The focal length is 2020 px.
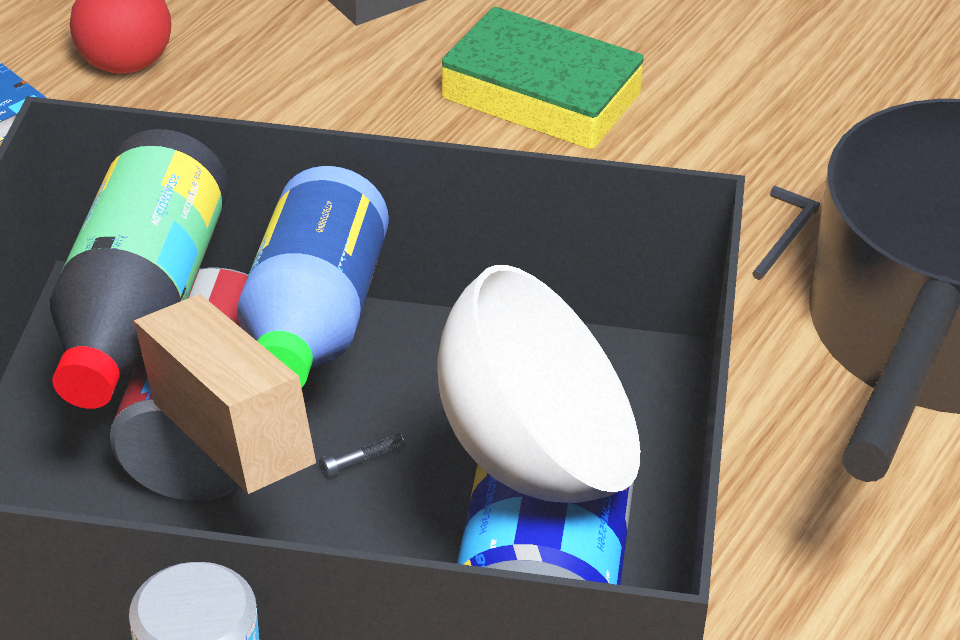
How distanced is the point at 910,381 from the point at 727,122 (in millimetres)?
376

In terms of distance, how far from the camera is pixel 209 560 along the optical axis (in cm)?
90.1

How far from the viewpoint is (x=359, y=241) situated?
1065 mm

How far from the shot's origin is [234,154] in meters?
1.13

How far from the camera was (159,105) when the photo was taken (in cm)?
132.3

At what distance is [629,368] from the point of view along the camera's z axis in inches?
45.11

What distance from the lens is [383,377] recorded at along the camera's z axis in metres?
1.14

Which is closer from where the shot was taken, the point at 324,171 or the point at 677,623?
the point at 677,623

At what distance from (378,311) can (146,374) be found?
18.2 cm

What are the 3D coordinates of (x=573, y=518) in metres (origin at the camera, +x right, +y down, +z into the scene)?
(0.044, 0.094, 0.958)

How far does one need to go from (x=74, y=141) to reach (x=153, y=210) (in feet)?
0.39

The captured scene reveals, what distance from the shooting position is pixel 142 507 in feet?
3.48

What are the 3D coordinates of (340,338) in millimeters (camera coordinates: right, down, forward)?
(-71, 9, 1030)

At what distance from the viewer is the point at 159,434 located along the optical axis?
102.8 cm

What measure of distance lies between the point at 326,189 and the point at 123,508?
0.656 ft

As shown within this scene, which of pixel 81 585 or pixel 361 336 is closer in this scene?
pixel 81 585

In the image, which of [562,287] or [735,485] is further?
[562,287]
